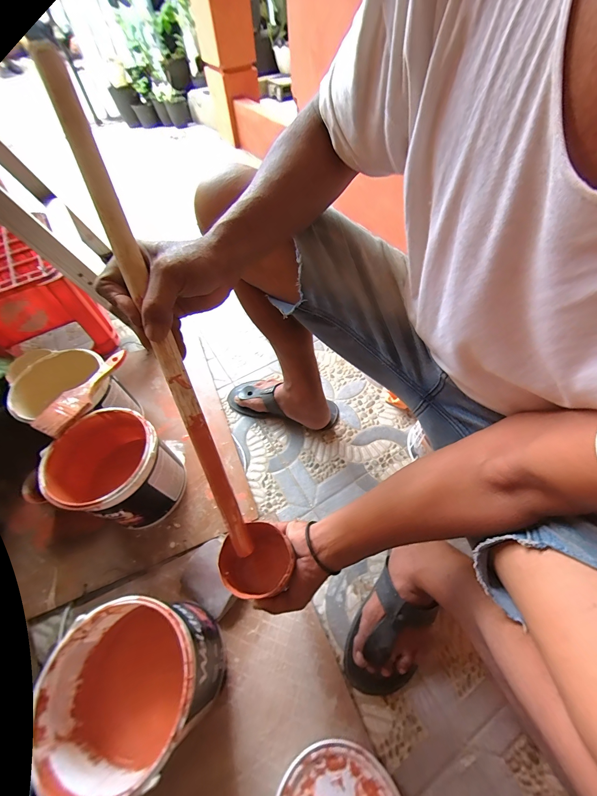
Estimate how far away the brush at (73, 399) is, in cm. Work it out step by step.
Opposite edges: (35, 429), (126, 352)
Actual span across the view ≈ 22.8 cm
Apparent span = √((126 - 35)² + (429 - 352)²) = 119 px
Focal length ≈ 300 px
Depth = focal length · actual span / apparent span = 300 · 22.8 / 119 = 57.5 cm
